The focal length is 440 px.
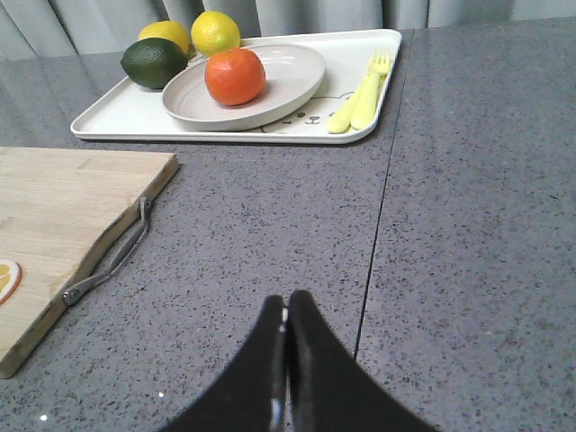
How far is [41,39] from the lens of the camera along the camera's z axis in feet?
2.675

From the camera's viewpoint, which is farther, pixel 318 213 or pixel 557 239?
pixel 318 213

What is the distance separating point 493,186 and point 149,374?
0.948 ft

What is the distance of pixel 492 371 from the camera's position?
24.6 cm

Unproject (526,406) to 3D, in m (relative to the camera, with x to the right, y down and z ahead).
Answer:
(0.124, 0.103, 0.229)

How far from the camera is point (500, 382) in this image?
0.240 metres

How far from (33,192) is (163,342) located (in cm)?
24.6

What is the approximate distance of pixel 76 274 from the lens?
342mm

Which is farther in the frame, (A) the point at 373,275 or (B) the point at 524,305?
(A) the point at 373,275

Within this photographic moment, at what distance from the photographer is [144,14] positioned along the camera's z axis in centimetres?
73.6

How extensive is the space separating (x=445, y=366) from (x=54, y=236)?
322mm

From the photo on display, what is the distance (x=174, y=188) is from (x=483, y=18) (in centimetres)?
48.4

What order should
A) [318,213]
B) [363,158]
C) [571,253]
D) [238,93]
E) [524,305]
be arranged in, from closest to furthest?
[524,305] < [571,253] < [318,213] < [363,158] < [238,93]

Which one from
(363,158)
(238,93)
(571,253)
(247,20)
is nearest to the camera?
(571,253)

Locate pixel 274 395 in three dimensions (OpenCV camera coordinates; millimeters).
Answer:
(-2, 30, 70)

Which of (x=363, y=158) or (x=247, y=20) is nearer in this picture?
(x=363, y=158)

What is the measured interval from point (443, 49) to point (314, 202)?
315 mm

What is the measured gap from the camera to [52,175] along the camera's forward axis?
463 mm

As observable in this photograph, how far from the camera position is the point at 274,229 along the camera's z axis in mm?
362

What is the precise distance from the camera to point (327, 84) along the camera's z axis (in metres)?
0.540

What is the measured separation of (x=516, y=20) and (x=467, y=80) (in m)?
0.197

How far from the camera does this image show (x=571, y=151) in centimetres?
37.0

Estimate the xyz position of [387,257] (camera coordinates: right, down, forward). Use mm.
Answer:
(73, 38, 318)
